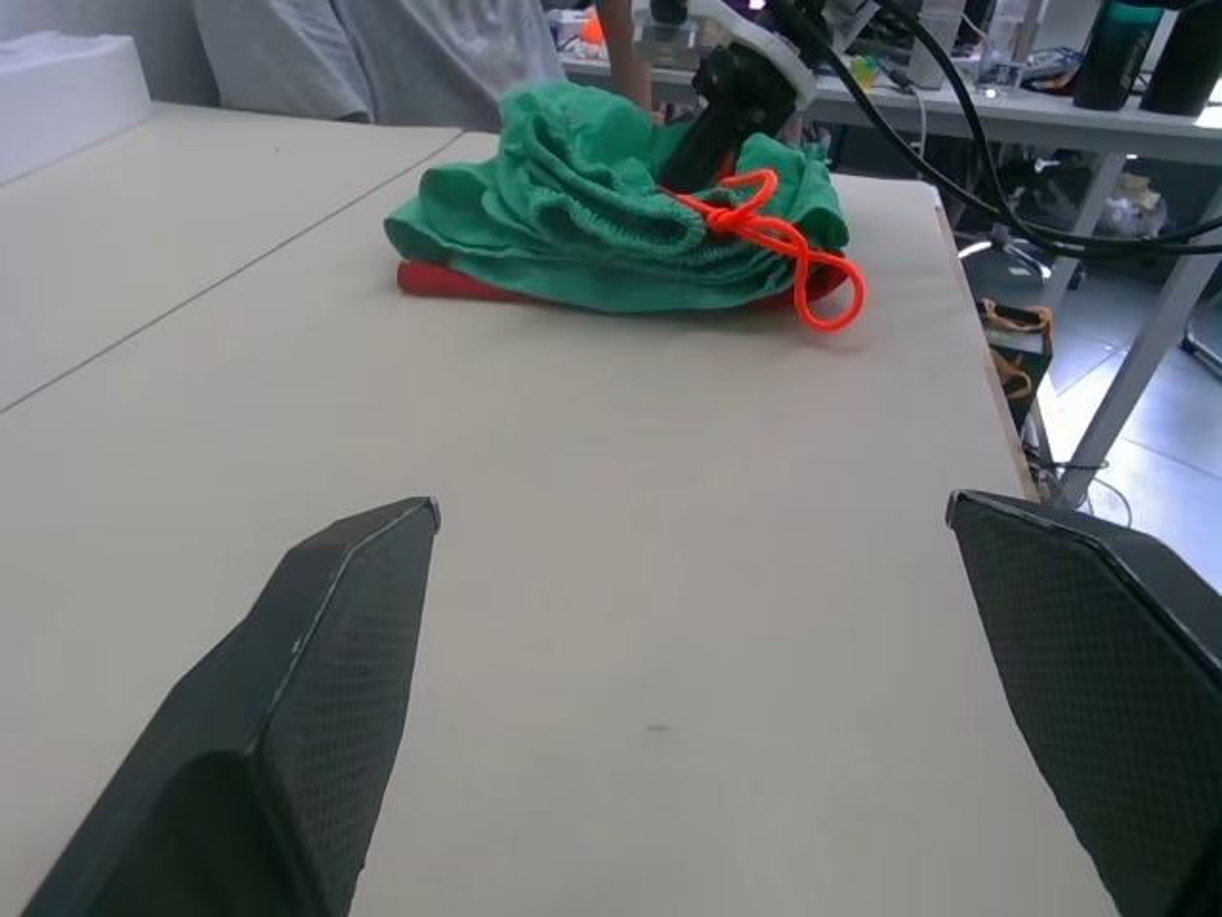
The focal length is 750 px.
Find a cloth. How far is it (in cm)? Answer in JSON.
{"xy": [384, 62], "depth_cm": 74.7}
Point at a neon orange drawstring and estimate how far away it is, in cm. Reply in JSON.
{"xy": [770, 234], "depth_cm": 35.4}
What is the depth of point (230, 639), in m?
0.063
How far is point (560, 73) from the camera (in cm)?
85.1
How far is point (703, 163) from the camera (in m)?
0.434
